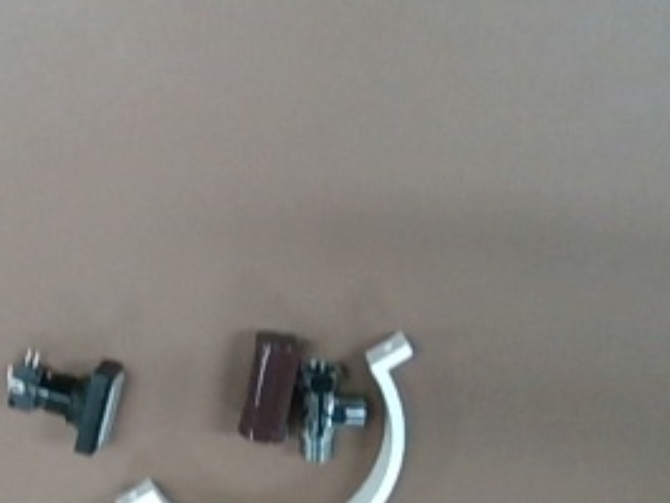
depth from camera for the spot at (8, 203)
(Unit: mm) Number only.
539
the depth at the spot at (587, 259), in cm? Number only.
60.5
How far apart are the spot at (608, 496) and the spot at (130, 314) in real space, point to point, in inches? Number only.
12.6
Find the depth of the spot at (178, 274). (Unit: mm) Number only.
564
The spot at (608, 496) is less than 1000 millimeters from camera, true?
Yes.
